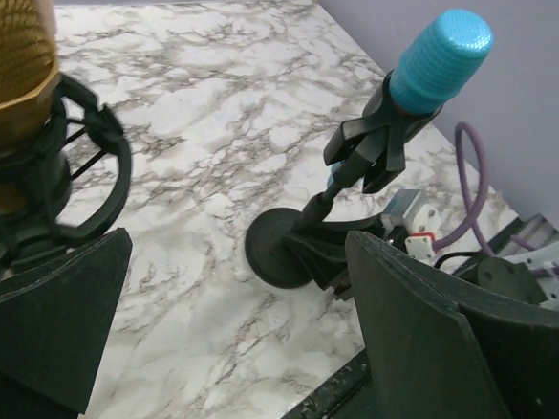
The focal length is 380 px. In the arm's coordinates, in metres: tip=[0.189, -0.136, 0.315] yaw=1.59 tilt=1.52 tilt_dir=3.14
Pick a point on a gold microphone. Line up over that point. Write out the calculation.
Gold microphone: pixel (3, 77)
Spot straight below the gripper: (154, 380)
Gap right in the image ≈ -0.081 m
Gap up in the image ≈ 0.011 m
Image right, in the arm's axes = (cos(yaw), sin(yaw)) = (cos(1.59), sin(1.59)) = (-0.019, 1.000)
Image up, in the arm's axes = (-sin(yaw), cos(yaw)) = (-1.000, -0.019)
Move = gap right × image right + gap up × image up = -0.081 × (-0.019, 1.000) + 0.011 × (-1.000, -0.019) = (-0.009, -0.081) m
New position = tip + move = (0.189, -0.136) + (-0.009, -0.081) = (0.180, -0.217) m
Length of the move = √((-0.009)² + (-0.081)²) = 0.081 m
Lined up to begin with (within 0.02 m)? 0.081 ≥ 0.02, so no
